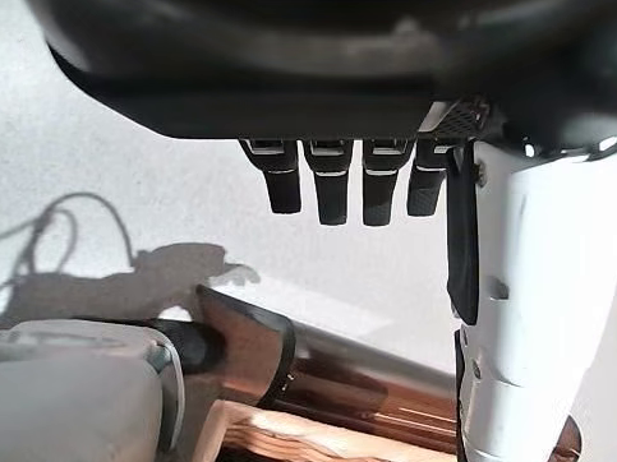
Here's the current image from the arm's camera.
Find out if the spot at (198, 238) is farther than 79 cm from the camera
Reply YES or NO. NO
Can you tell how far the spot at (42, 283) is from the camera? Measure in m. 0.486 m
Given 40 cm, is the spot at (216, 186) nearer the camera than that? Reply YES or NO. NO
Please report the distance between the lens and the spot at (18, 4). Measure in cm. 54.0 cm
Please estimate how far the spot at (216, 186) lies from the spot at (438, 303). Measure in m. 0.441 m
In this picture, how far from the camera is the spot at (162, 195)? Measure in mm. 562 mm
